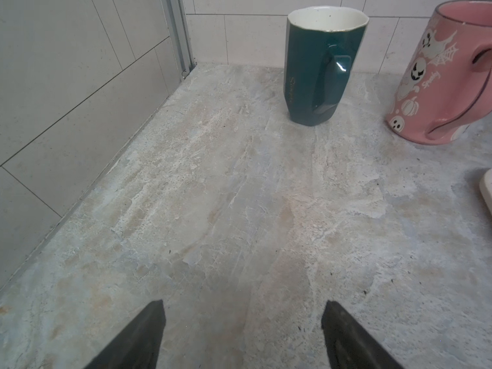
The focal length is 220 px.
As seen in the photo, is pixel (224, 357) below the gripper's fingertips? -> yes
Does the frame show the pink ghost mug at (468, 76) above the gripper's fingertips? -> yes
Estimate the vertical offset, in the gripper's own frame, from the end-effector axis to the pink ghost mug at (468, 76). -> 8.2 cm up
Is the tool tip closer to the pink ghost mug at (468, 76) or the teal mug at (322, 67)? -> the teal mug
